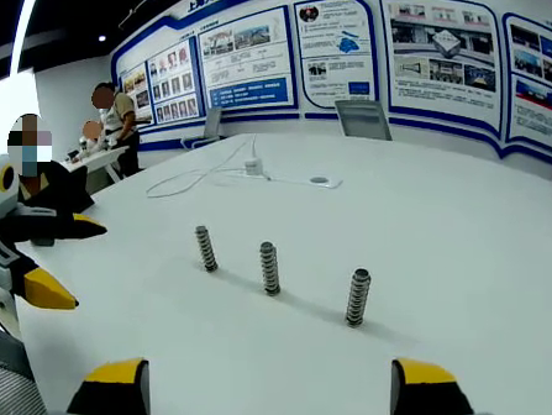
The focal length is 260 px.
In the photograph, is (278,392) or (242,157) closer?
(278,392)

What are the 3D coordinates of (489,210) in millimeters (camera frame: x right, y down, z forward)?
(429, -11, 393)

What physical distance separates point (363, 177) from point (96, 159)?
216.4 centimetres

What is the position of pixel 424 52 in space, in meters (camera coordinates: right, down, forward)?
(1.138, -1.255, 1.522)

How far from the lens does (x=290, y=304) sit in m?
0.243

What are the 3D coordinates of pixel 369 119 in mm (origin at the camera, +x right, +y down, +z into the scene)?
(600, -584, 1539)

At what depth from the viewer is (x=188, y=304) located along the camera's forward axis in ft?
0.821

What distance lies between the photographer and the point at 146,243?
38.0 cm

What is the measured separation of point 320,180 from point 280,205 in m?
0.145

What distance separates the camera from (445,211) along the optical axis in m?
0.398

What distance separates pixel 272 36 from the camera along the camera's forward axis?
6.964 feet

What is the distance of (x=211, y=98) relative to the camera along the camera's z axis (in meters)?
2.824

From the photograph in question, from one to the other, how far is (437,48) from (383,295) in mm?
2139

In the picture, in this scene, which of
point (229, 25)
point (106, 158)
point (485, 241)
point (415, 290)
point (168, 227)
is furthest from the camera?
point (229, 25)

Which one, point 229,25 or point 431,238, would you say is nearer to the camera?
point 431,238

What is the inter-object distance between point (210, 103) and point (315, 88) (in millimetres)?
1330

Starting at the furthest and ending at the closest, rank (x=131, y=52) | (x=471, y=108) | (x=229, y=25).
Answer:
(x=131, y=52) → (x=229, y=25) → (x=471, y=108)

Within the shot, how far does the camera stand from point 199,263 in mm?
319

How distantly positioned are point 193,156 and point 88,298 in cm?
77.8

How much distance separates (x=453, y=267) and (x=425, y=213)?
15.3 cm

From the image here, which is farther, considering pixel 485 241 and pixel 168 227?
pixel 168 227

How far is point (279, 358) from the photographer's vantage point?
0.607 feet

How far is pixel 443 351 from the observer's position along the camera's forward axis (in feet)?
0.536
